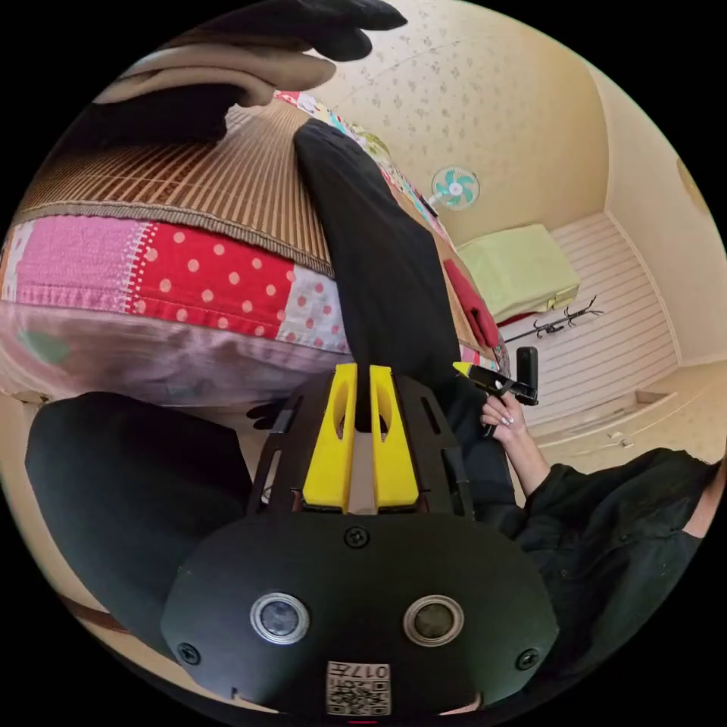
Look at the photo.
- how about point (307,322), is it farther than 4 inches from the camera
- Yes.
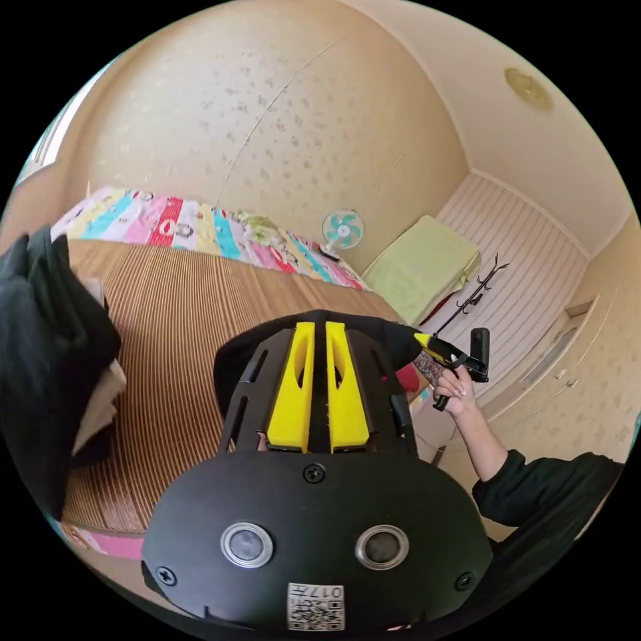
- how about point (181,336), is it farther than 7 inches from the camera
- Yes.
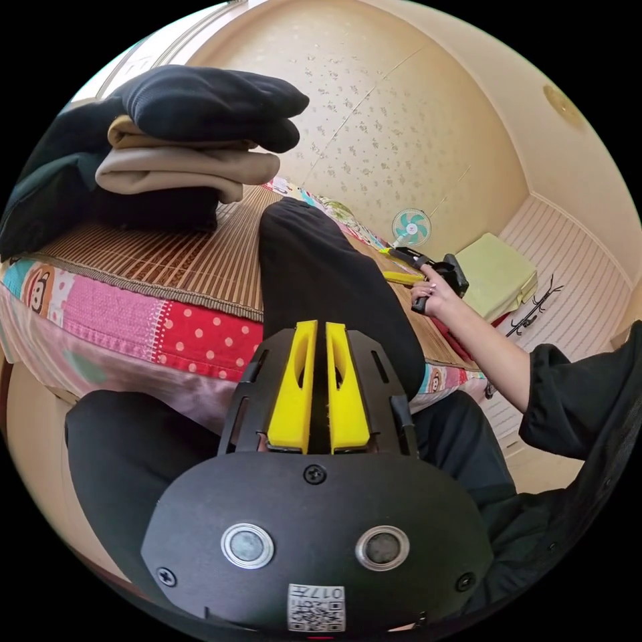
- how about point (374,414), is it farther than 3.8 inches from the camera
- No.
